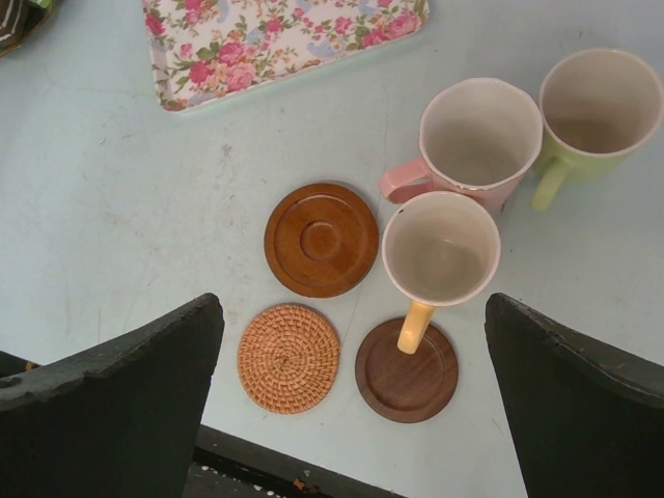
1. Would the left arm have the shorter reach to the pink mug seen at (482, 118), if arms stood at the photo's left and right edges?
no
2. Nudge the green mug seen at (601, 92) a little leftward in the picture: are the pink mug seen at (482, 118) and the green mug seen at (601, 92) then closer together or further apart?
closer together
